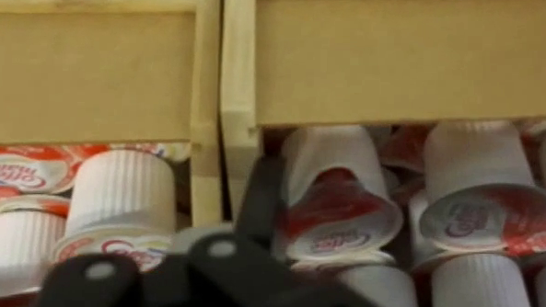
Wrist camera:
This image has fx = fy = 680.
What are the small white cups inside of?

Wooden compartments

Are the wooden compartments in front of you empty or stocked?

Stocked

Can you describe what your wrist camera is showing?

Your dark gripper is in front of two light wooden compartments filled with small white ribbed cups that have red and white printed lids.

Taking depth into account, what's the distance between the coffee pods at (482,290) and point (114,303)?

11.6cm

